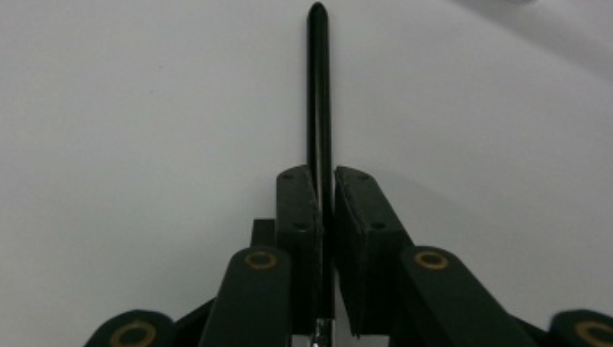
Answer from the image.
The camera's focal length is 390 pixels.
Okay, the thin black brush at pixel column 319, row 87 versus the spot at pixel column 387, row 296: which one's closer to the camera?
spot at pixel column 387, row 296

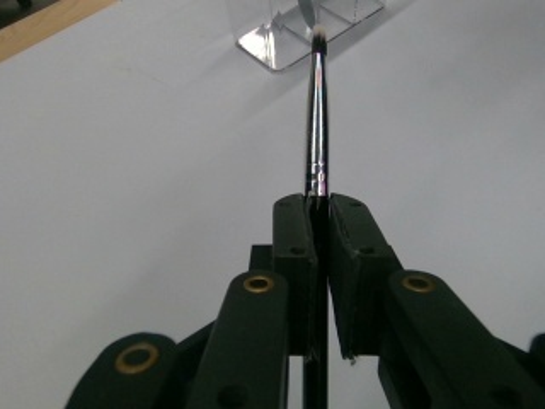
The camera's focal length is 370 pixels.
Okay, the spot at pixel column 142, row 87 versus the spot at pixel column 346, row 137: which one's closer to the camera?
spot at pixel column 346, row 137

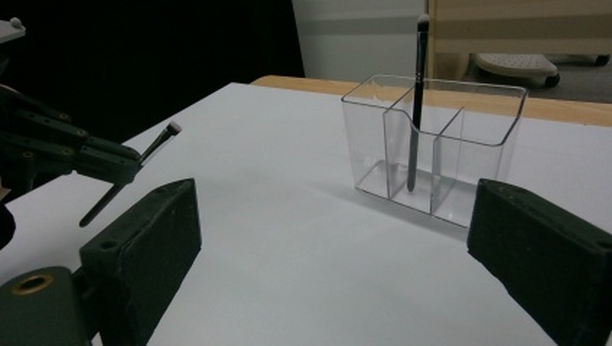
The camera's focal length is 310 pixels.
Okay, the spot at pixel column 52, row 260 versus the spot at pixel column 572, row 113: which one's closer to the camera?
spot at pixel column 52, row 260

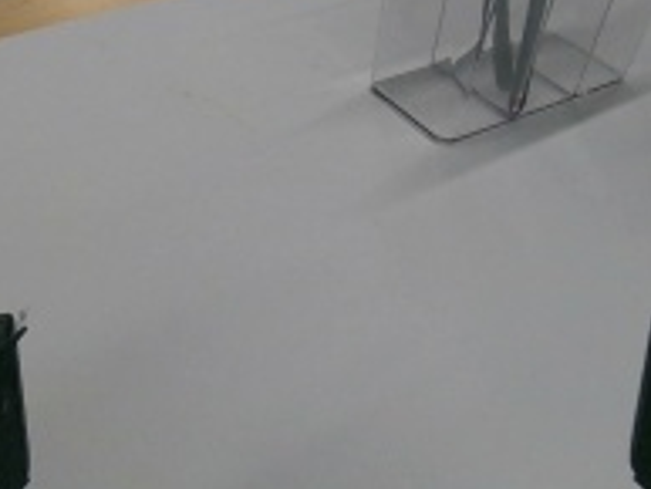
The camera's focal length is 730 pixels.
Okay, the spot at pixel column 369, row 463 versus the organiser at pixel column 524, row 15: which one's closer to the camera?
spot at pixel column 369, row 463

